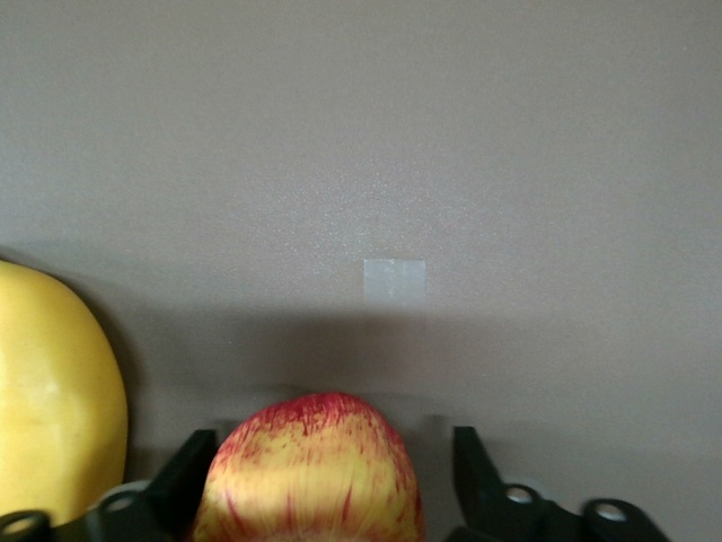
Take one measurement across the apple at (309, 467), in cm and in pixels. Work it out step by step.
True size ≈ 5.8 cm
Opposite edges: (210, 467), (412, 467)
Apparent size = 412 - 210 = 202 px
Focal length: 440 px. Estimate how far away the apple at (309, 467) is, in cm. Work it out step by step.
Depth = focal length * true size / apparent size = 440 * 5.8 / 202 = 12.6 cm
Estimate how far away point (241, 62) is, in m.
0.164
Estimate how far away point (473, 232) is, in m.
0.165
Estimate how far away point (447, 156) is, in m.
0.165
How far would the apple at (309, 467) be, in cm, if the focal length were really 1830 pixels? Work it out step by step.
Depth = focal length * true size / apparent size = 1830 * 5.8 / 202 = 52.5 cm
